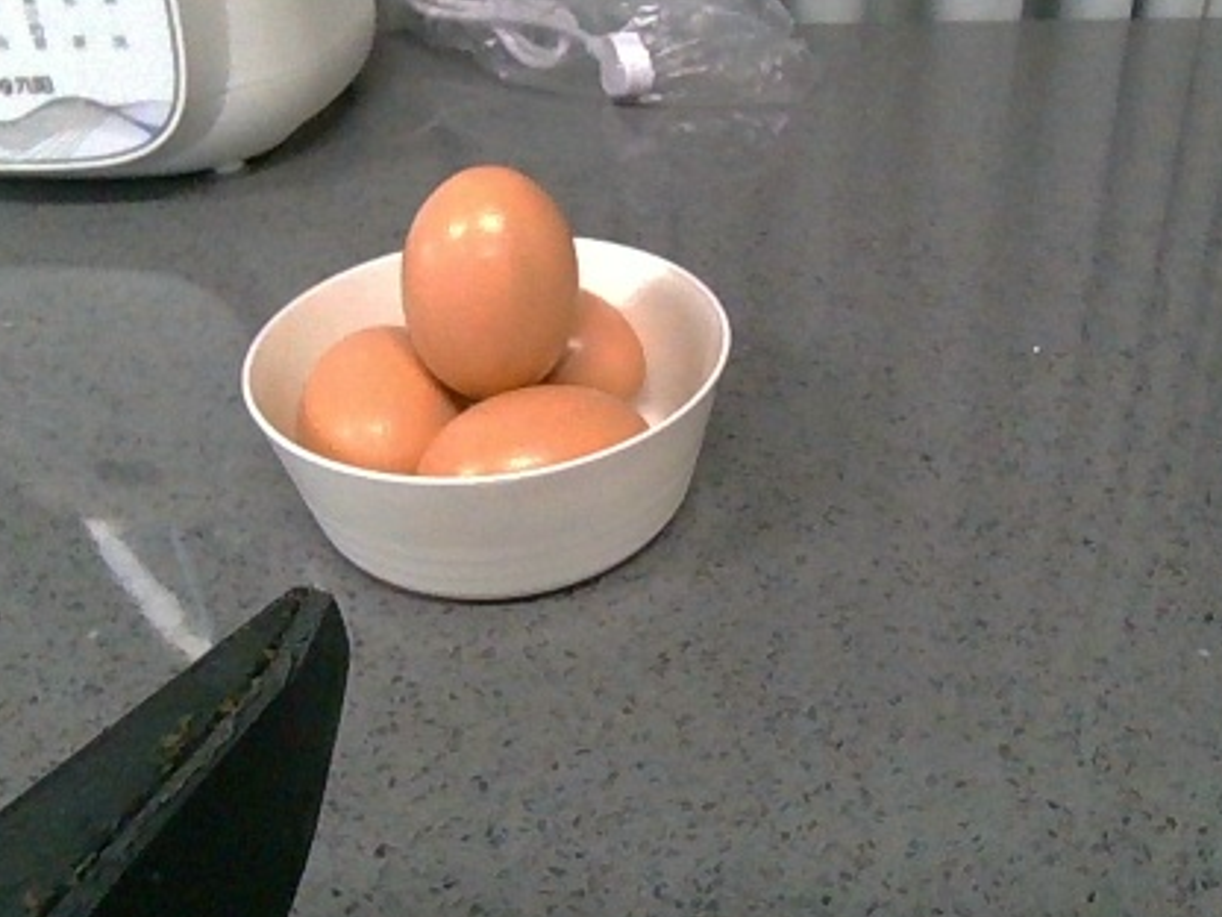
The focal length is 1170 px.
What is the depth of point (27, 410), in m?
0.35
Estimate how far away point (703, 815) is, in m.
0.23
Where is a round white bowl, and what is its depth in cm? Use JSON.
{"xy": [494, 504], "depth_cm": 24.7}
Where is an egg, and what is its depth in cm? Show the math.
Location: (494, 280)
Edges: (467, 167), (507, 390)
Size in the image = √((507 - 467)² + (390 - 167)²) = 227 px
Physical size ≈ 5.4 cm
Depth = focal length × physical size / size in the image = 1170 × 5.4 / 227 = 27.8 cm
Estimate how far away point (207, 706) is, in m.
0.08
